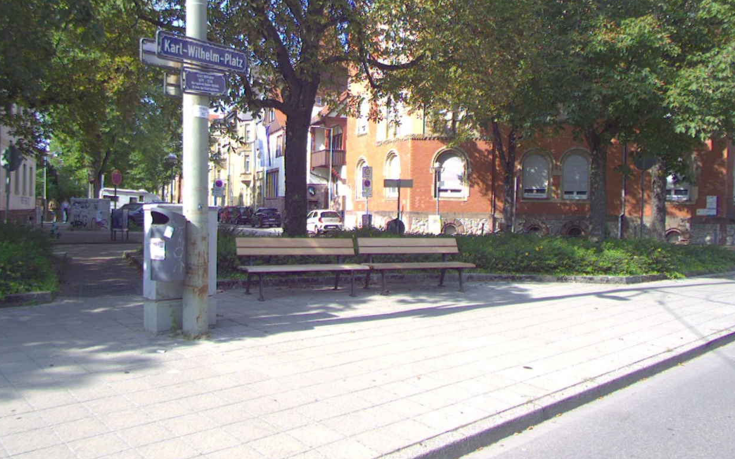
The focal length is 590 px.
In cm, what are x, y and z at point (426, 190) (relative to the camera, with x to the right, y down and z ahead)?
(305, -198, 3174)

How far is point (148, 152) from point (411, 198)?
28.3 meters

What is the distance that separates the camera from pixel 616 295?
10.4 m

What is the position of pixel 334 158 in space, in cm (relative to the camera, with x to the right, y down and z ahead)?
(-285, -580, 4997)

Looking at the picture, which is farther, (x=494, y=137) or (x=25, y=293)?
(x=494, y=137)

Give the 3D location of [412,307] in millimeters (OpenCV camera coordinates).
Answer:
(601, 1036, 8316)

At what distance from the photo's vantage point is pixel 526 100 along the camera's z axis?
16856mm

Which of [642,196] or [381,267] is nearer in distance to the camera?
[381,267]

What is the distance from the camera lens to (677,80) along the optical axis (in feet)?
46.6

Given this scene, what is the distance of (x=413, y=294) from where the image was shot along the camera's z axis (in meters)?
9.27

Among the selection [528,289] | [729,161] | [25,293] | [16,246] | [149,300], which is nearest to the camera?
[149,300]

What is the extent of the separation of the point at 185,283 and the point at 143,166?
53.8 meters

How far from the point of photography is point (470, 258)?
1207 cm

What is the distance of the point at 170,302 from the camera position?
6.04 meters

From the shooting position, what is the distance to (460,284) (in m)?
10.6

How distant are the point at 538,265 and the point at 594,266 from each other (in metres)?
1.14

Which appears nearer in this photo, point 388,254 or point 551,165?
point 388,254

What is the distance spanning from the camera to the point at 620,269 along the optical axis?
12609mm

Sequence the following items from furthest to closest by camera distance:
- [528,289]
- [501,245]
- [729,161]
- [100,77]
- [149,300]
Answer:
1. [729,161]
2. [100,77]
3. [501,245]
4. [528,289]
5. [149,300]

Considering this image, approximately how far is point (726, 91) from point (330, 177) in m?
40.5

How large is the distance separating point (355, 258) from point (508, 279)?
3062 millimetres

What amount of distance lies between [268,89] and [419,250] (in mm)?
6078

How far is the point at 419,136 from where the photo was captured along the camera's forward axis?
31.6 metres
